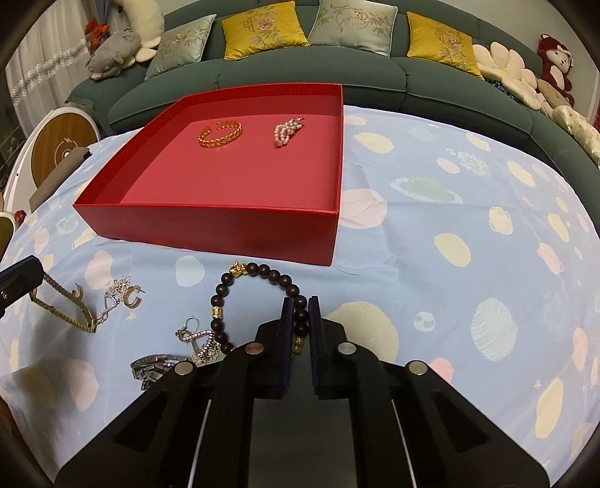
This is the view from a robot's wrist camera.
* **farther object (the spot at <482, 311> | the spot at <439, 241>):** the spot at <439, 241>
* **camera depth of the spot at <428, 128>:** 26 cm
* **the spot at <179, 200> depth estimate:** 19 cm
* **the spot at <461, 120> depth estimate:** 63 cm
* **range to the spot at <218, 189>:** 20 cm
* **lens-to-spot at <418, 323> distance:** 12 cm
